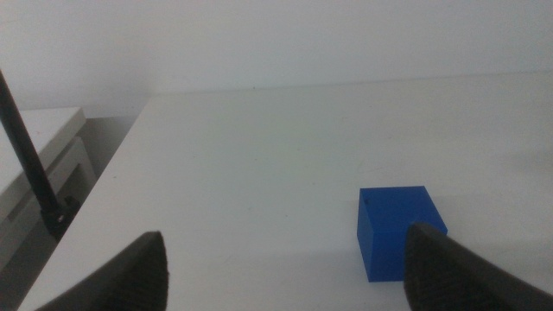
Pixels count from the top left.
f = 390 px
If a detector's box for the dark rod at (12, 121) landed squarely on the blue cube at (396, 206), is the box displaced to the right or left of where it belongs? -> right
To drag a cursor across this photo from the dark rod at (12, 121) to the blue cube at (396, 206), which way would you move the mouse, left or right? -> right
